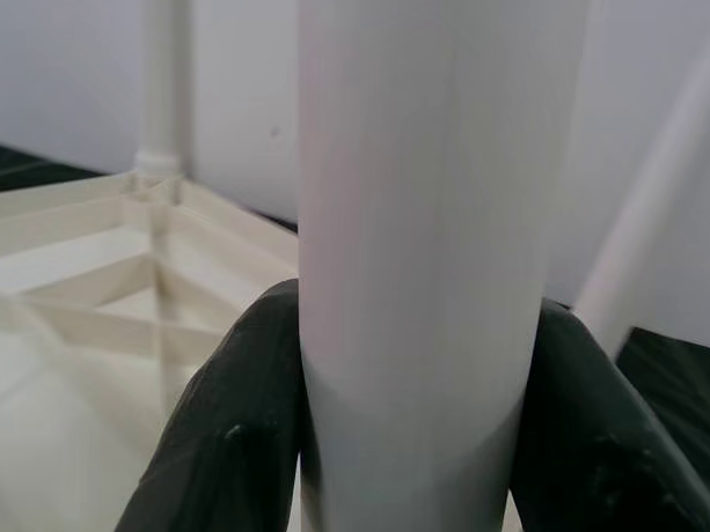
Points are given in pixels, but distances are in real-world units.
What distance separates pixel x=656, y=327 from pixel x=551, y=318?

About 52.5 cm, straight-line.

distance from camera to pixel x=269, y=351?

Approximately 6.5 cm.

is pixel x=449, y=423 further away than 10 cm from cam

no

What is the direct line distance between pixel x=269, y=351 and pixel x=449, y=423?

Roughly 2.6 cm in a straight line.

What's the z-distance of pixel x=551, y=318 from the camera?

7.0 cm or so.

